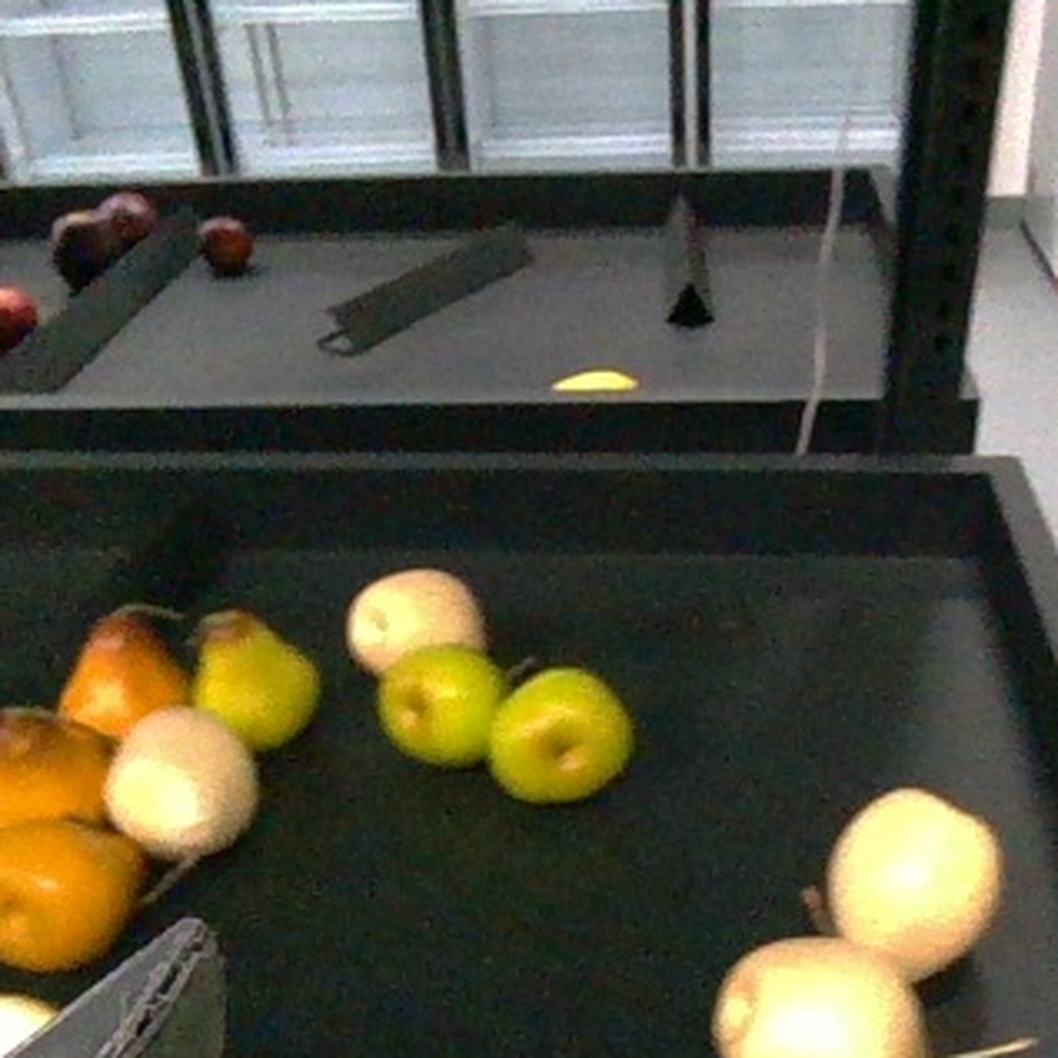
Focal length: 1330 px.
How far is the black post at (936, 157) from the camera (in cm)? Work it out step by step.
Physical span ≈ 5.6 cm
Opposite edges: (904, 154), (987, 163)
Span in pixels = √((987 - 904)² + (163 - 154)²) = 83 px
Depth = focal length · physical span / span in pixels = 1330 · 5.6 / 83 = 89.7 cm
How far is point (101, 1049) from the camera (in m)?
0.082
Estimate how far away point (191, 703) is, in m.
0.810
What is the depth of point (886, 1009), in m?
0.535
